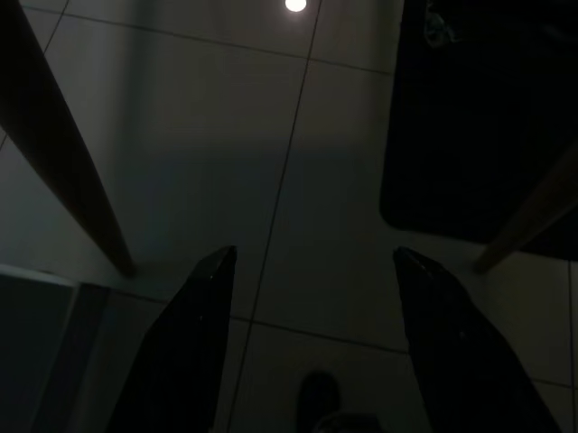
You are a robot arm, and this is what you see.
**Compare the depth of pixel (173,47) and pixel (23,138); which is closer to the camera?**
Pixel (23,138).

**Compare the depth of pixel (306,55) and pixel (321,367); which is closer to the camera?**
Pixel (321,367).

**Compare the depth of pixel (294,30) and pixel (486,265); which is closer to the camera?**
Pixel (486,265).

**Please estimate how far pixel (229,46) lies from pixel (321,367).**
Approximately 0.72 m.

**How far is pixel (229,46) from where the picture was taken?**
Approximately 0.84 m.

